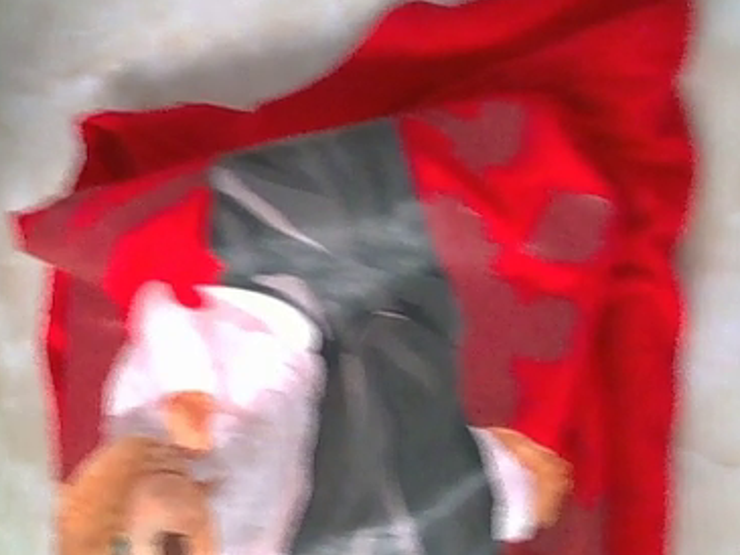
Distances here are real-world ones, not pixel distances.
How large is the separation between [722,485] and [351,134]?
130mm

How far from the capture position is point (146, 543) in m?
0.247

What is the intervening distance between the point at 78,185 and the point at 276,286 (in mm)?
113

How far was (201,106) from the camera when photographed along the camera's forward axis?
0.292m

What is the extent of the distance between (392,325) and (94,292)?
131 mm

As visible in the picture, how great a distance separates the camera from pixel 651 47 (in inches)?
7.96

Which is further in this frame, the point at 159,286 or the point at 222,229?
the point at 159,286

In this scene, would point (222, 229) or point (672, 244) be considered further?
point (222, 229)

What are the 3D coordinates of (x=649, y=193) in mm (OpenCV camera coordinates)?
(66, -20, 201)

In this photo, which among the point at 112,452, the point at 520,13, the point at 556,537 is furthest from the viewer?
the point at 112,452

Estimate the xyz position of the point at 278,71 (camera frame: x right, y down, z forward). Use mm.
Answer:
(-33, -72, 285)

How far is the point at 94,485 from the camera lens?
10.91 inches

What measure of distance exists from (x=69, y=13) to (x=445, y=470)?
27.1 centimetres

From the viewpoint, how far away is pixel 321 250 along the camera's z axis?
219 mm

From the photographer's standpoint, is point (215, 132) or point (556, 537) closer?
point (556, 537)

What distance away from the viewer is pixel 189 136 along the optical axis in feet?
0.940

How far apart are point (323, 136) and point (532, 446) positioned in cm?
9.8

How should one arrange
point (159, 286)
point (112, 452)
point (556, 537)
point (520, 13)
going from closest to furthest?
point (556, 537) → point (520, 13) → point (159, 286) → point (112, 452)

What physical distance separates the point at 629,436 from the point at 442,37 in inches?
4.69

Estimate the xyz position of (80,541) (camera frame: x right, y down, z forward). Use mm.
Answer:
(-105, 96, 273)

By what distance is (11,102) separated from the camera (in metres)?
0.376

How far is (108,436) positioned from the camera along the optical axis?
0.282 metres

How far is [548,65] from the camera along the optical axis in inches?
8.51
